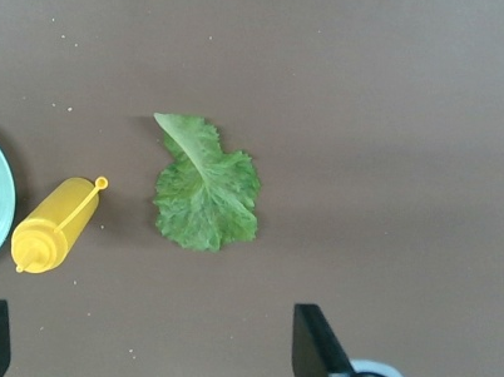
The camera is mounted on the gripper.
If the image were flipped vertically, which would be further left, the leaf or the yellow squeeze bottle @ (43, 239)? The yellow squeeze bottle
If the camera panned left, would the yellow squeeze bottle @ (43, 239)'s distance from the centre of the view grow? No
